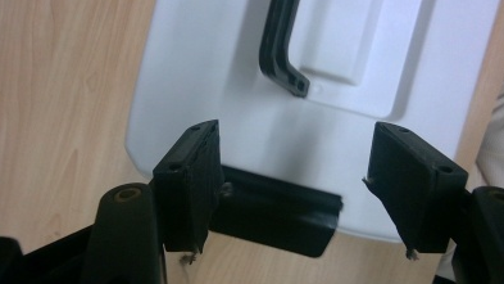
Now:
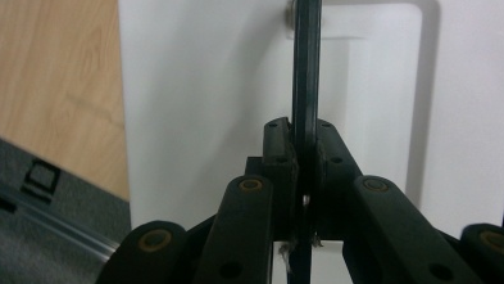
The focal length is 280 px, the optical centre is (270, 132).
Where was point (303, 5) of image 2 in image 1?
moved
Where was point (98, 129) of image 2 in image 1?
out of view
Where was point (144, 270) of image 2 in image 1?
on the gripper
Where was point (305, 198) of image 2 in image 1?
moved
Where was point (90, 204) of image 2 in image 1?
out of view
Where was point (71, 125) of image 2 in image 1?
out of view
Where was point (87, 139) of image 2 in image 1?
out of view
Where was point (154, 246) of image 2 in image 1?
on the gripper
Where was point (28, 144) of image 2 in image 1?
out of view
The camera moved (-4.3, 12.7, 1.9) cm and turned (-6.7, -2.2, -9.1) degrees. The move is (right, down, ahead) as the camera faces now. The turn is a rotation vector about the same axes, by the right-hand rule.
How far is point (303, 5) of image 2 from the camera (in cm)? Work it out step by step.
Match in image 1: it moved, so can't triangulate
Depth by eye ≈ 8.3 cm
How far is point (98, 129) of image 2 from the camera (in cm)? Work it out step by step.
Match in image 1: out of view, so can't triangulate
Depth by eye ≈ 31.4 cm
